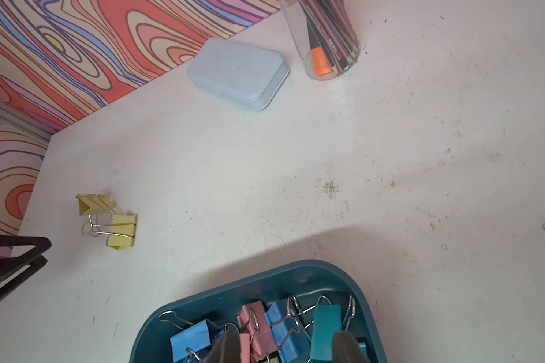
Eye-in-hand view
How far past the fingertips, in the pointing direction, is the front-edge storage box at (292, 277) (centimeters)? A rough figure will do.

About 12 centimeters, forward only.

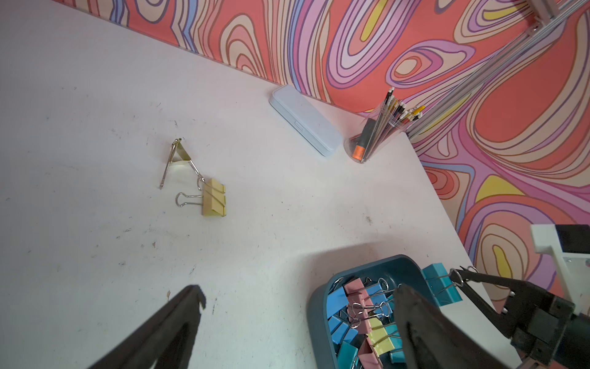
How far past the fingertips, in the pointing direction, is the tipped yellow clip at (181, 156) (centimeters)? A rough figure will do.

About 24 centimeters, forward only.

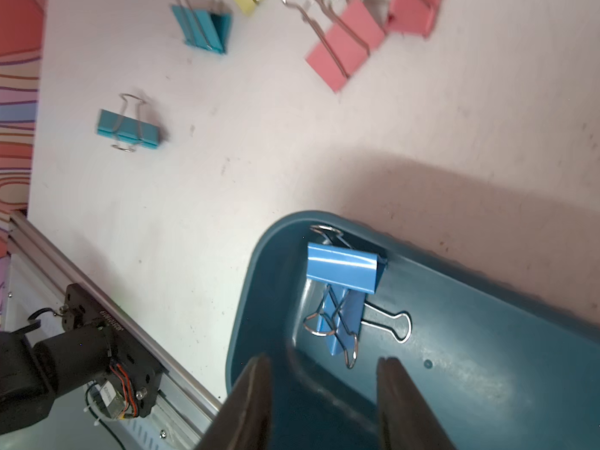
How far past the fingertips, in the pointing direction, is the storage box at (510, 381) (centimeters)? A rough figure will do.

About 6 centimeters, forward only.

